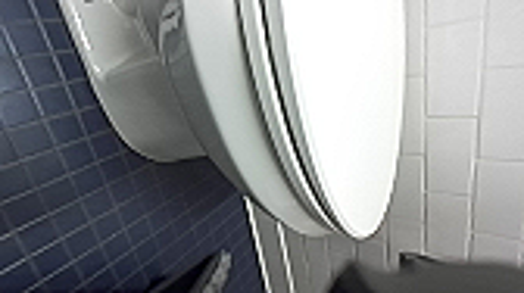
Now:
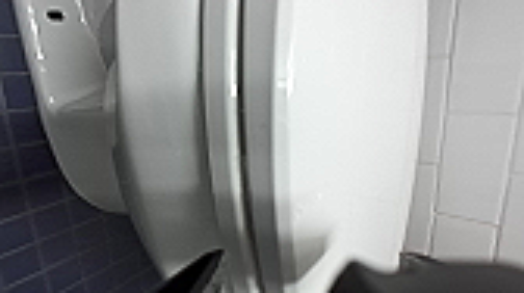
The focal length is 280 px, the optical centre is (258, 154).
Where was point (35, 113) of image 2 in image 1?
[87, 83]
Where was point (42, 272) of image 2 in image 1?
[114, 210]
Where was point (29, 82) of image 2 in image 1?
[79, 60]
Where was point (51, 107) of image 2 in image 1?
[98, 75]
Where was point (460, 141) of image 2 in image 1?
[436, 53]
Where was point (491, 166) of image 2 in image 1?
[462, 69]
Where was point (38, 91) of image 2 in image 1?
[87, 64]
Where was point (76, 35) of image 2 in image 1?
[106, 13]
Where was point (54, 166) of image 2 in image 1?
[108, 125]
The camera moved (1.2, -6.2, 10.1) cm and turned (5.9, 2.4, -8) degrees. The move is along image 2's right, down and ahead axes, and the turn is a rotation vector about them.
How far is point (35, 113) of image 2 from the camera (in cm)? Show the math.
In image 1: (87, 83)
Lens distortion: small
Without the rotation = (87, 83) rotated by (-5.9, -2.4, 8) degrees = (85, 88)
Parallax in x = 85 - 35 = 50 px
Pixels from centre = 85 - 258 = -173 px
Depth = (focal length * move right - pixels from centre * move ahead) / parallax = (280 * 1.2 - (-173) * 10.1) / 50 = (336 - (-1747.3)) / 50 = 2083.3 / 50 = 41.7 cm
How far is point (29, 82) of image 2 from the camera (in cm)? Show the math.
In image 1: (79, 60)
Lens distortion: small
Without the rotation = (79, 60) rotated by (-5.9, -2.4, 8) degrees = (81, 65)
Parallax in x = 81 - 29 = 52 px
Pixels from centre = 81 - 258 = -177 px
Depth = (focal length * move right - pixels from centre * move ahead) / parallax = (280 * 1.2 - (-177) * 10.1) / 52 = (336 - (-1787.7)) / 52 = 2123.7 / 52 = 40.8 cm
